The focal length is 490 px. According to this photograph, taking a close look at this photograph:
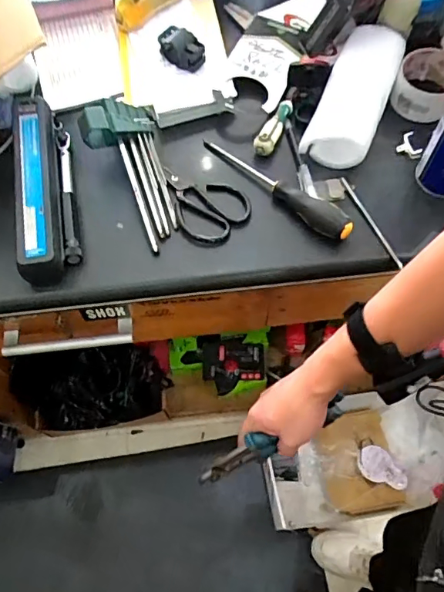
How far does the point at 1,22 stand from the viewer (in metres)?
0.626

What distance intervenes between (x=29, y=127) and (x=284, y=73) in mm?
337

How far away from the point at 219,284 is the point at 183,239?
6.9cm

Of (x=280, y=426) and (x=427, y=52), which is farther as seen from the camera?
(x=427, y=52)

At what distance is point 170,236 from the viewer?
1.954 feet

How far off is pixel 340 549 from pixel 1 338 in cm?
94.7

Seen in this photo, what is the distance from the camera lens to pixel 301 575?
1.158 m

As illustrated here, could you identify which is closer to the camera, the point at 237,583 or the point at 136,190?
the point at 136,190

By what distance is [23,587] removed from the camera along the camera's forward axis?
115.7 centimetres

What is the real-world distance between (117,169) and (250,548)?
0.958 m

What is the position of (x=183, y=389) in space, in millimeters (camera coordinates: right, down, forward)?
(-98, 237, 1228)

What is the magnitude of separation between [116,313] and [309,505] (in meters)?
0.833

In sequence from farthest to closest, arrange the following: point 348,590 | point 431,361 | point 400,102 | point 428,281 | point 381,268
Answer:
point 348,590 → point 400,102 → point 381,268 → point 431,361 → point 428,281

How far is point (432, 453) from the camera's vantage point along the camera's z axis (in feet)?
4.180

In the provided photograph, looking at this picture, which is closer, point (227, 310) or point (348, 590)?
point (227, 310)

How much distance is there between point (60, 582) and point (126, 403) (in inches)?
19.33

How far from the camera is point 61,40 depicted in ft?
2.501

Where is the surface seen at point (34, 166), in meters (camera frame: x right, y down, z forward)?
(-0.224, -0.153, 0.594)

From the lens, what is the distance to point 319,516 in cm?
121.1

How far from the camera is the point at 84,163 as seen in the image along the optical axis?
65.9cm

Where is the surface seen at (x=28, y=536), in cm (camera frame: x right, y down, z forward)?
(-48.9, 60.8, 119.8)

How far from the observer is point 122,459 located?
1.316m

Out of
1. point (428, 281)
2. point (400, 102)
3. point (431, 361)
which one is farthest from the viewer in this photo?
point (400, 102)
